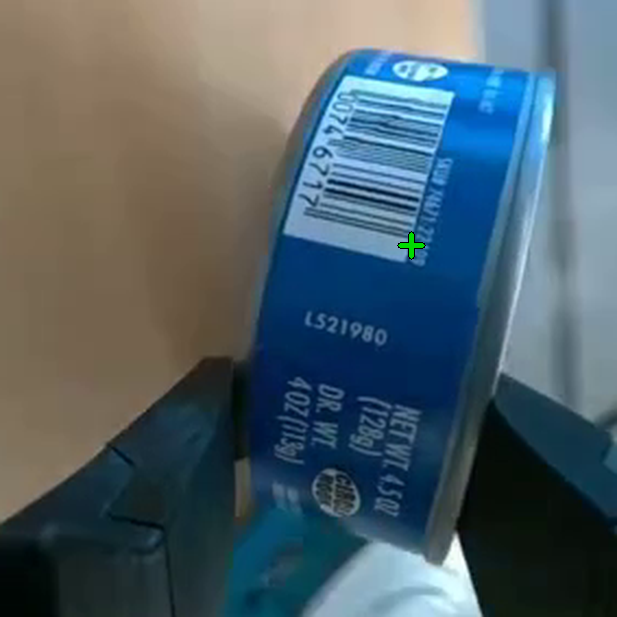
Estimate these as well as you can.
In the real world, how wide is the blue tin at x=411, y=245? 1.2 in
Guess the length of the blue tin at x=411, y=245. 2.4 in
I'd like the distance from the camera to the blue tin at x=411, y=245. 3.2 in
